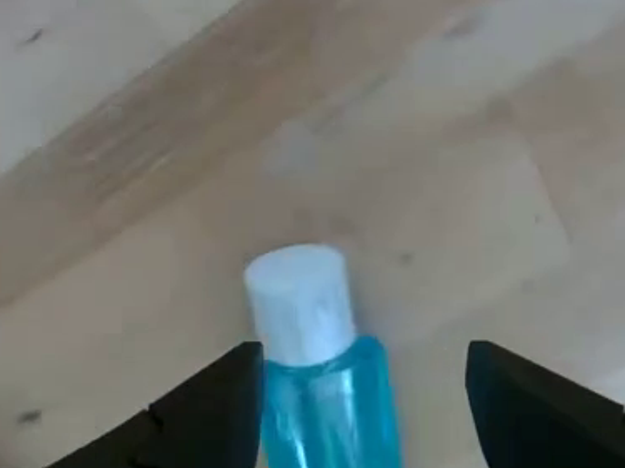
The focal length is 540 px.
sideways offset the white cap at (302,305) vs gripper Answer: About 0.5 in left.
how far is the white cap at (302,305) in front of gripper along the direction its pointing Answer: About 0.9 in, forward only.
